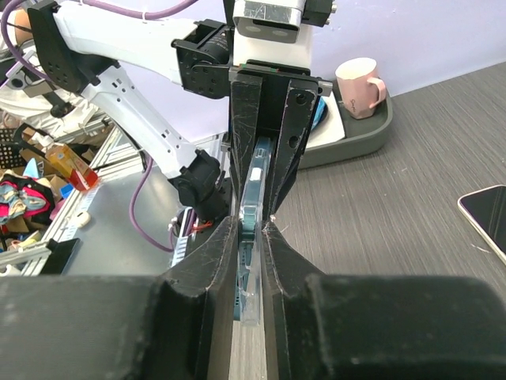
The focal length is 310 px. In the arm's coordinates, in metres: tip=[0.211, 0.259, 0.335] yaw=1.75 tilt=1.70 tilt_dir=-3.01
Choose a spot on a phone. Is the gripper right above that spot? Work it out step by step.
Phone: pixel (484, 206)
Spot straight below the gripper: (248, 227)
Offset right in the image ≈ 0.249 m
Offset up in the image ≈ 0.214 m
Image right, in the arm's axes = (cos(yaw), sin(yaw)) = (cos(1.75), sin(1.75)) = (-0.178, 0.984)
Image up, in the arm's axes = (-sin(yaw), cos(yaw)) = (-0.984, -0.178)
Move = offset right × image right + offset up × image up = 0.249 × (-0.178, 0.984) + 0.214 × (-0.984, -0.178) = (-0.255, 0.207) m
Target = tip + move = (0.211, 0.259) + (-0.255, 0.207) = (-0.044, 0.466) m
Distance to move = √((-0.255)² + 0.207²) = 0.328 m
Lined up (within 0.02 m)? 0.328 ≥ 0.02, so no
